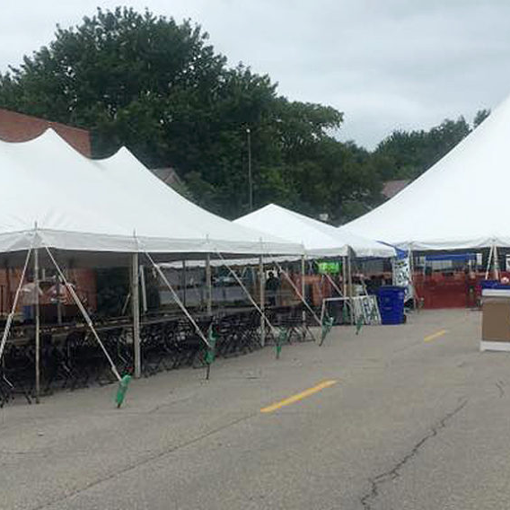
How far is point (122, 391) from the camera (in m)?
10.266
